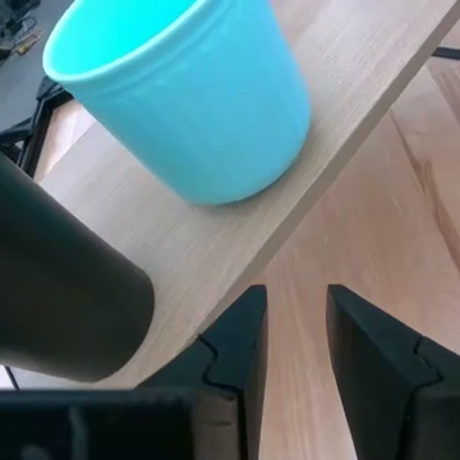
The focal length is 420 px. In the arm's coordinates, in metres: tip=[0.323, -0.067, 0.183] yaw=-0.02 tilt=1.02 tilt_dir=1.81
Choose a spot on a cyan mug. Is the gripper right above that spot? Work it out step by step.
Cyan mug: at (175, 68)
Going straight down, the gripper lands at: (398, 432)
Gap right in the picture: about -0.024 m
Gap up in the picture: about 0.070 m
Picture right, in the arm's axes = (cos(yaw), sin(yaw)) = (cos(-0.02), sin(-0.02)) = (1.000, -0.020)
Picture up, in the arm's axes = (-sin(yaw), cos(yaw)) = (0.020, 1.000)
Move = gap right * picture right + gap up * picture up = -0.024 * (1.000, -0.020) + 0.070 * (0.020, 1.000) = (-0.023, 0.070) m
Target = tip + move = (0.323, -0.067) + (-0.023, 0.070) = (0.300, 0.003) m
Length of the move = sqrt((-0.023)^2 + 0.070^2) = 0.074 m
Lined up (within 0.02 m)? 0.074 >= 0.02, so no
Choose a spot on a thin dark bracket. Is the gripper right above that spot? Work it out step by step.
Thin dark bracket: at (451, 53)
Going straight down, the gripper lands at: (398, 432)
Gap right in the picture: about 0.113 m
Gap up in the picture: about 0.317 m
Picture right, in the arm's axes = (cos(yaw), sin(yaw)) = (cos(-0.02), sin(-0.02)) = (1.000, -0.020)
Picture up, in the arm's axes = (-sin(yaw), cos(yaw)) = (0.020, 1.000)
Move = gap right * picture right + gap up * picture up = 0.113 * (1.000, -0.020) + 0.317 * (0.020, 1.000) = (0.119, 0.315) m
Target = tip + move = (0.323, -0.067) + (0.119, 0.315) = (0.442, 0.248) m
Length of the move = sqrt(0.119^2 + 0.315^2) = 0.337 m
Lined up (within 0.02 m)? 0.337 >= 0.02, so no
